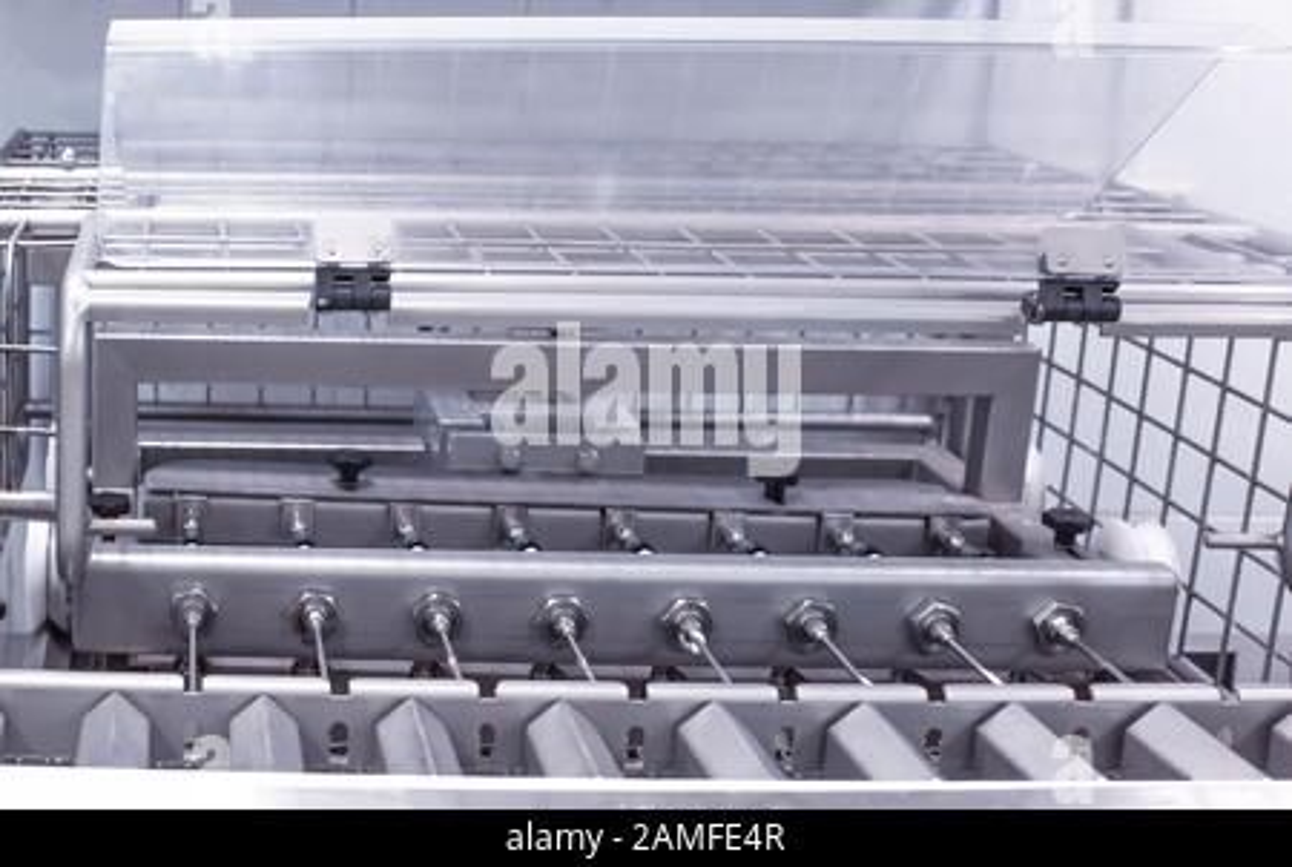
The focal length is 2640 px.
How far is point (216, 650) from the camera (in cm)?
194.8
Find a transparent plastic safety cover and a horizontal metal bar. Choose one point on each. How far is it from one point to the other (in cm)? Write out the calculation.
Transparent plastic safety cover: at (635, 113), depth ≈ 203.3 cm
Horizontal metal bar: at (624, 607), depth ≈ 196.6 cm
Difference in the image plane ≈ 37.6 cm
Depth difference = 203.3 − 196.6 = 6.7 cm
Total distance = √(difference in the image plane² + depth difference²) = √(37.6² + 6.7²) = 38.2 cm
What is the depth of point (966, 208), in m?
2.126
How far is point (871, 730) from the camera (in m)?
1.739
